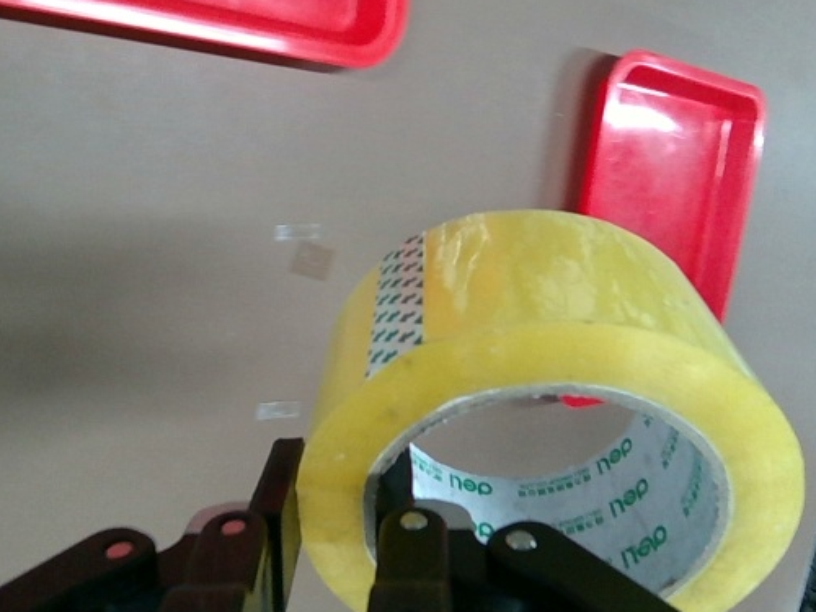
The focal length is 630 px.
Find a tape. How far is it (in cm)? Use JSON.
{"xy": [500, 306], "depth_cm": 12.2}
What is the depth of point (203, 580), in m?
0.10
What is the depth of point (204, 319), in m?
0.42
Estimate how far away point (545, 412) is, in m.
0.63
